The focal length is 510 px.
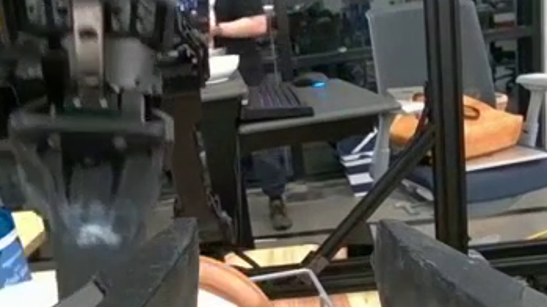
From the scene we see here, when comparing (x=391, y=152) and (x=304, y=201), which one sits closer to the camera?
(x=391, y=152)

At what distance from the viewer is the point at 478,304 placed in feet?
0.23

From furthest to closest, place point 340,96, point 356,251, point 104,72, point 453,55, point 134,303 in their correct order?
point 340,96 > point 356,251 > point 453,55 > point 104,72 > point 134,303

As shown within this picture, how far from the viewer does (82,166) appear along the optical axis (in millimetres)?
209

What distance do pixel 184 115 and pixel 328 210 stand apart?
2.61 m

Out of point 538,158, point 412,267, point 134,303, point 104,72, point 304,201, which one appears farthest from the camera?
point 304,201

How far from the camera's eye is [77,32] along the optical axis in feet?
0.59

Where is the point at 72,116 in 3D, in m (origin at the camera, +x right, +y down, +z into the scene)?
(-0.083, -0.015, 0.203)

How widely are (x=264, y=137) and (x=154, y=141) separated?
35.53 inches

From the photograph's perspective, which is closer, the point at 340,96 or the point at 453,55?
the point at 453,55

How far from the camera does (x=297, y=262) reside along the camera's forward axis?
0.85m

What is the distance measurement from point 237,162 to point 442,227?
0.49 metres

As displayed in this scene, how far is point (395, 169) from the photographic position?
0.73 metres

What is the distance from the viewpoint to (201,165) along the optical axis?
666 mm

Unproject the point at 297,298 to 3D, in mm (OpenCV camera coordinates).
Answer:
(33, 217, 763)

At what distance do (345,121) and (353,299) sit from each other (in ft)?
1.59

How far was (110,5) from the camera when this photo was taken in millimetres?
175

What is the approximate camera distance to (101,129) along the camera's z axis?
20.3cm

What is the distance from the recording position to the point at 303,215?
3.13m

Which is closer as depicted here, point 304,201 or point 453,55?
point 453,55

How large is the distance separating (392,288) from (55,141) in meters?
0.16

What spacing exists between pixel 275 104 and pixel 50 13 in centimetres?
99.4

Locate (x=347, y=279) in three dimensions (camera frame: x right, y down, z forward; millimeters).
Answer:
(108, 189, 773)
